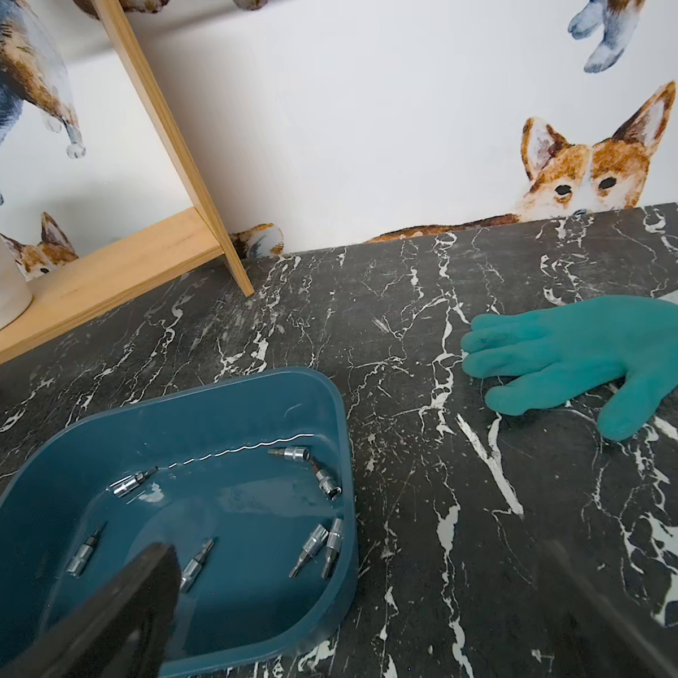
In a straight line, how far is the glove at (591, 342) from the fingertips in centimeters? The fingertips are 27.4 centimetres from the glove.
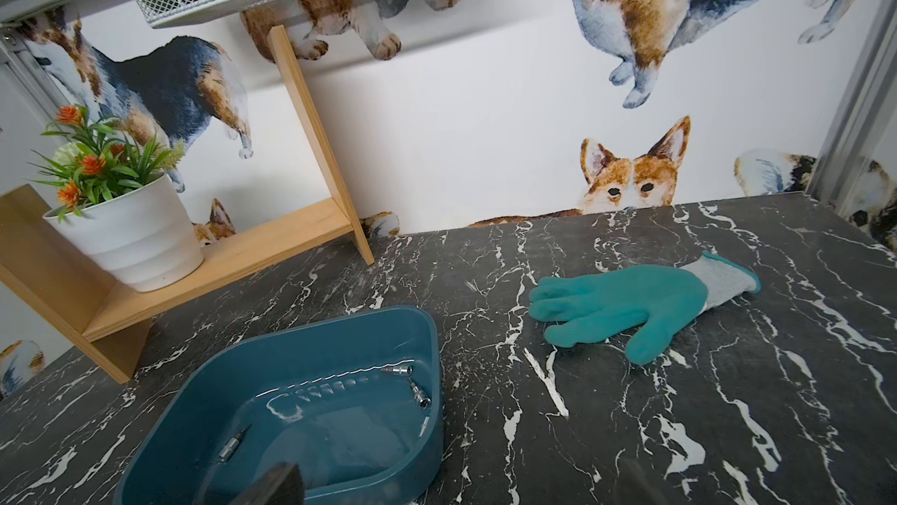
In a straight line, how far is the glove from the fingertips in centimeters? The fingertips are 31.7 centimetres from the glove.
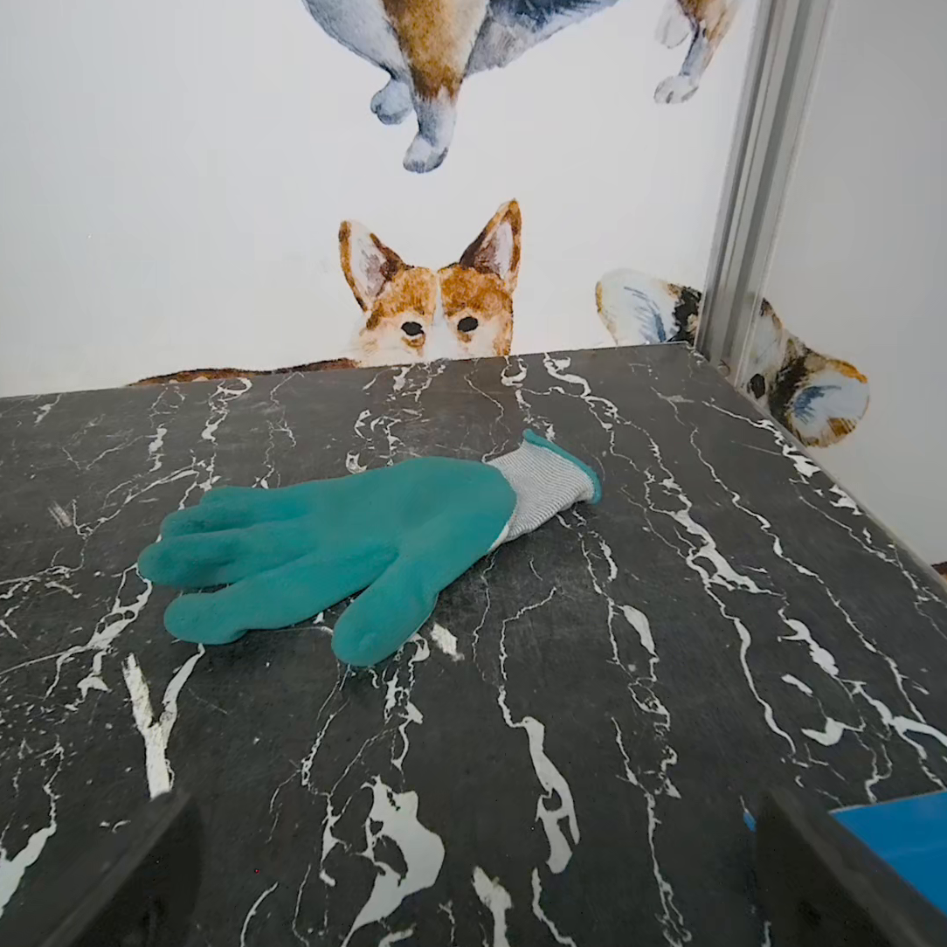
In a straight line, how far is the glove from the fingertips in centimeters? The fingertips are 19.9 centimetres from the glove.
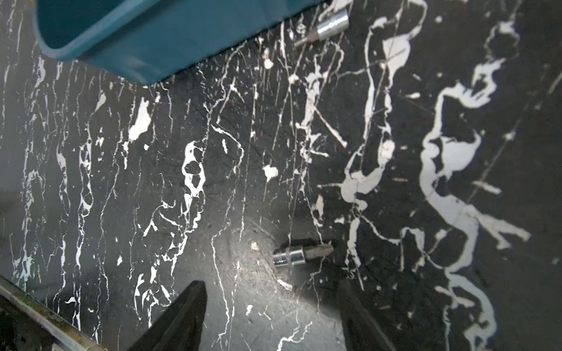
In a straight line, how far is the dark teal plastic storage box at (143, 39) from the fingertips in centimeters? The fingertips are 16.2 centimetres from the dark teal plastic storage box.
